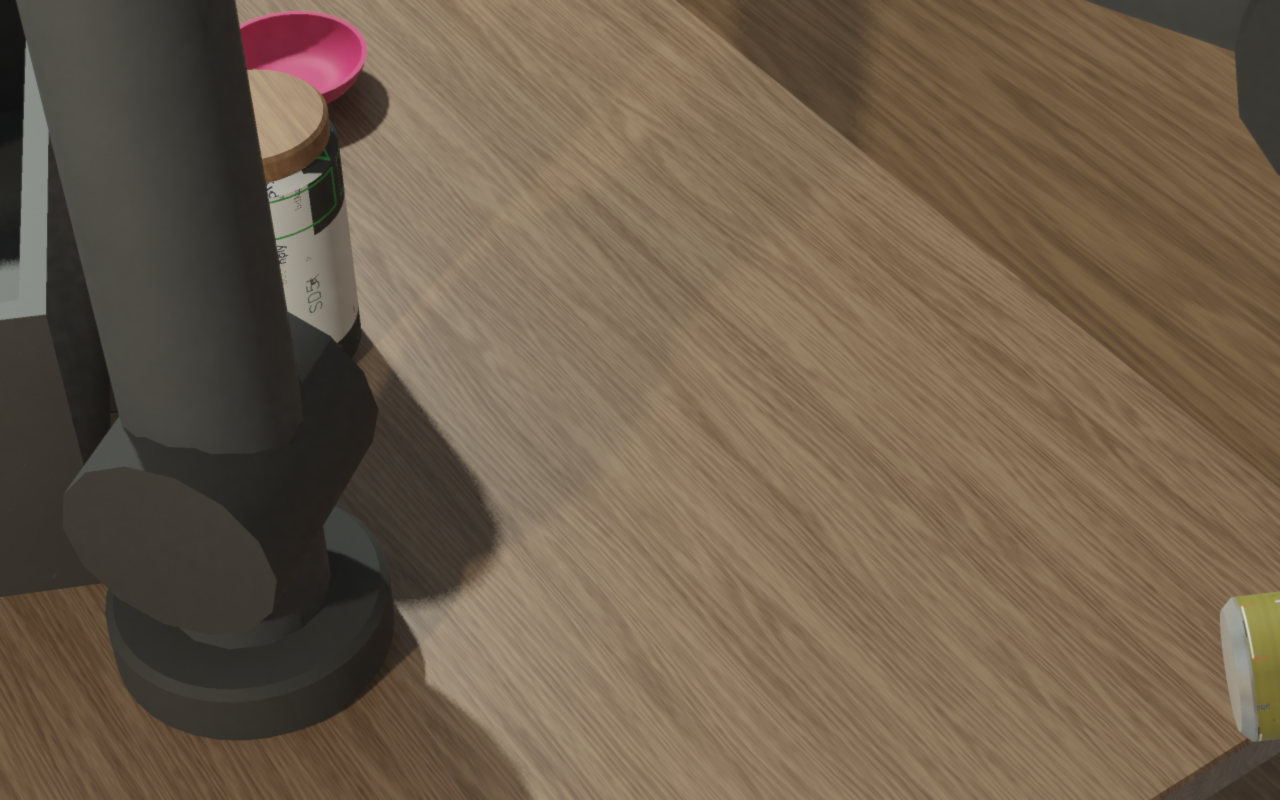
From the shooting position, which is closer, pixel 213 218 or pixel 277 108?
pixel 213 218

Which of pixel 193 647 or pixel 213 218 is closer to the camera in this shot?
pixel 213 218

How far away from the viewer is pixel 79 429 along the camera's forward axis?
39.45 inches

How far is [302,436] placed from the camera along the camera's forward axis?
0.928m

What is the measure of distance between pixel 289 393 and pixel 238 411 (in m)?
0.030

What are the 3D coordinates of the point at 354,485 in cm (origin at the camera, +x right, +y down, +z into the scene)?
(-14.2, 4.3, 110.2)

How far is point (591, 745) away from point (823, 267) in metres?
0.350

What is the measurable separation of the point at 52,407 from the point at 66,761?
0.515 ft

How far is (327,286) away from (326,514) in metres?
0.190

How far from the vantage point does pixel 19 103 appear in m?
1.320

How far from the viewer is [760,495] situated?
43.16 inches

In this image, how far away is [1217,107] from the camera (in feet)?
3.368

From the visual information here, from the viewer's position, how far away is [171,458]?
0.891m

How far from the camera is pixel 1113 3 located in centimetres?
63.7

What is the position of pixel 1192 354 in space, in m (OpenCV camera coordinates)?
(0.278, -0.023, 1.114)

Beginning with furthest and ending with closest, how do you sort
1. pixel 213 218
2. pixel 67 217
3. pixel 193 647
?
pixel 67 217
pixel 193 647
pixel 213 218

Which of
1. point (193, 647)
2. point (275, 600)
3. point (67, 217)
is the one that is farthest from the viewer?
point (67, 217)

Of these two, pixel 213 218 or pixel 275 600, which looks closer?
pixel 213 218

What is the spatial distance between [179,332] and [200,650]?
0.619ft

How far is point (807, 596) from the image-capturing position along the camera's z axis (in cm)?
104.8

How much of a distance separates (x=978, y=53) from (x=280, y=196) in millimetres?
376

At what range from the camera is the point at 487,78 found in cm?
135.2

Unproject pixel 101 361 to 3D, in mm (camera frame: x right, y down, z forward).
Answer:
(-275, -20, 1129)
